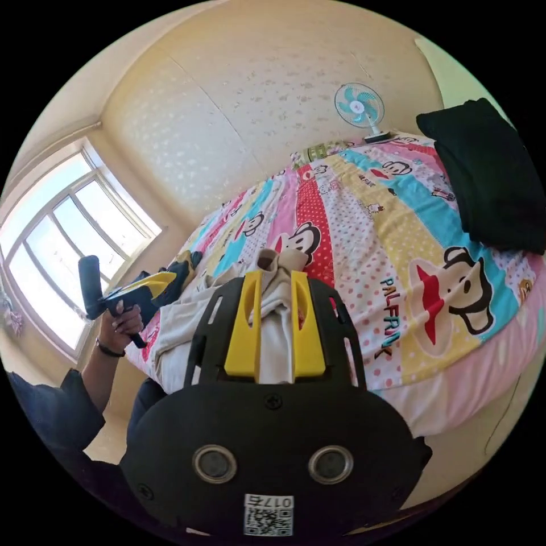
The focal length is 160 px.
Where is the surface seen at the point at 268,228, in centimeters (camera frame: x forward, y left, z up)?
(60.0, 1.9, 19.6)

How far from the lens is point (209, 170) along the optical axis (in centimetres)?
133.0

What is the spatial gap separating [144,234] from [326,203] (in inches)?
82.96

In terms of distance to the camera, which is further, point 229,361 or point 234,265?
point 234,265

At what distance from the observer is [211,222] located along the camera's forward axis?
4.476 ft

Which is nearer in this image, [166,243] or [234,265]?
[234,265]

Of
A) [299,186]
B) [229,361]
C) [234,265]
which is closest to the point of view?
[229,361]

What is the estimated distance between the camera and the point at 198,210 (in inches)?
67.02

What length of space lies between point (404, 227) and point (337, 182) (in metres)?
0.383

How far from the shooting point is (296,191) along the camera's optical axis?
0.722 m

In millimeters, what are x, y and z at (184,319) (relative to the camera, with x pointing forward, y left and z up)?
(427, 267, -119)

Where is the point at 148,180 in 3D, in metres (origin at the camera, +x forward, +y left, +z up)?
(1.391, 1.565, 1.232)

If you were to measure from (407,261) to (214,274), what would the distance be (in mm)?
586

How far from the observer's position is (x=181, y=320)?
42.4 centimetres

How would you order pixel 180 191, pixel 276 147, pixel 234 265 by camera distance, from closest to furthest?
pixel 234 265, pixel 276 147, pixel 180 191

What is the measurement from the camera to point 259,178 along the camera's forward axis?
4.509 feet

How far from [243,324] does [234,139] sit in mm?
1670

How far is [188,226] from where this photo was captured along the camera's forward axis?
6.150 ft

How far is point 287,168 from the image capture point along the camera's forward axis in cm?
121.3

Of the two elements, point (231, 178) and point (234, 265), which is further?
point (231, 178)

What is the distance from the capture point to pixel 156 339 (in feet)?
1.665

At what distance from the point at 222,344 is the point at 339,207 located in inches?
19.13

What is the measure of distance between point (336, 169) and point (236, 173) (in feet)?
3.494
